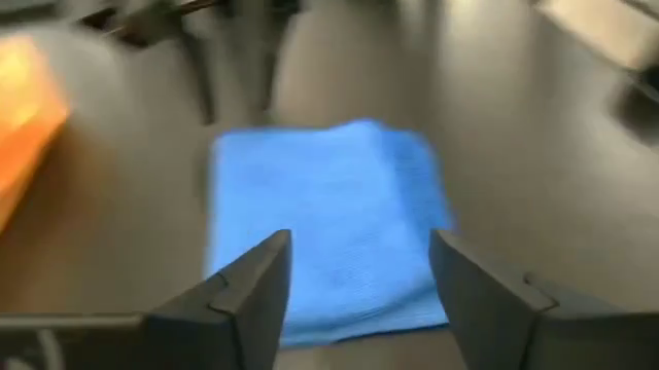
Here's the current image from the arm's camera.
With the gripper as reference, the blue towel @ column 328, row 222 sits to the left.
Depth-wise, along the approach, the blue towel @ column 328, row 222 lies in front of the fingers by 4 inches.
